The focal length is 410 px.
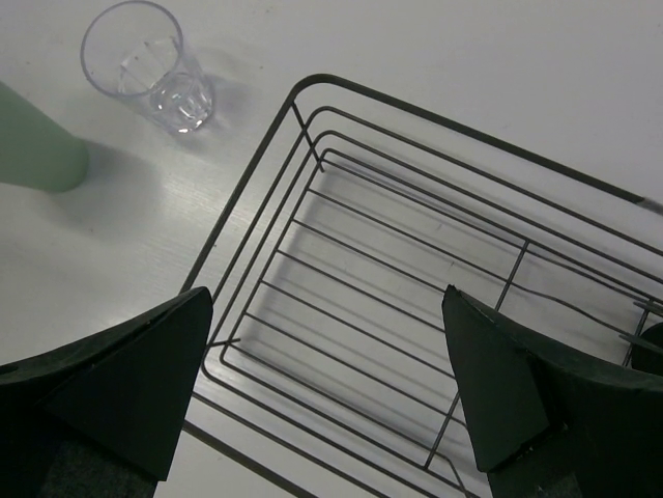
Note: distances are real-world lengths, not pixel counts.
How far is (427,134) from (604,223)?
0.178 metres

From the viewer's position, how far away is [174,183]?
39.3 centimetres

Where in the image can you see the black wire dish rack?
[414, 311]

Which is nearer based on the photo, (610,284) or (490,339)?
(490,339)

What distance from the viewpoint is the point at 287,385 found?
361 mm

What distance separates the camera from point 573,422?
2.62 inches

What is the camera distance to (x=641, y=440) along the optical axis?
0.175ft

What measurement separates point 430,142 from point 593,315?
0.211 meters

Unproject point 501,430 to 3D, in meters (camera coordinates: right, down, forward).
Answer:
(0.039, 0.043, 0.096)

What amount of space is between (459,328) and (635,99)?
0.379 metres

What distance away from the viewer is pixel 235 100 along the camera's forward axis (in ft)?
1.317

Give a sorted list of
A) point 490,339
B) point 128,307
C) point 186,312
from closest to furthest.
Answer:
point 490,339 < point 186,312 < point 128,307

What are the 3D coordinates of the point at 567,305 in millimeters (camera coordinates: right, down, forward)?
(198, 51, 351)

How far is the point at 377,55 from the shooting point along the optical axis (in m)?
0.398

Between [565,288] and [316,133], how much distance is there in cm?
26.7

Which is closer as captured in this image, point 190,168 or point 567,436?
point 567,436

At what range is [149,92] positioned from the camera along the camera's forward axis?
323 millimetres

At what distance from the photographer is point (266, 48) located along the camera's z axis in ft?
1.335
